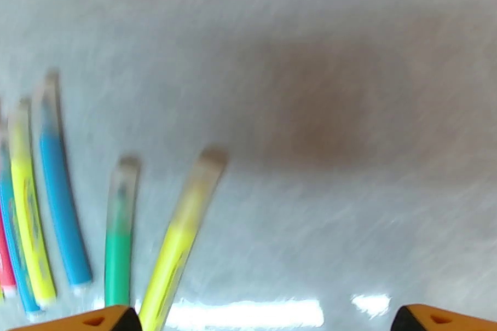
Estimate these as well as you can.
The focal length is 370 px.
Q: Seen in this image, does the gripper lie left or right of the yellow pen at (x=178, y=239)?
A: right
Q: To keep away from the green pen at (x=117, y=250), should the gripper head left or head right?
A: right
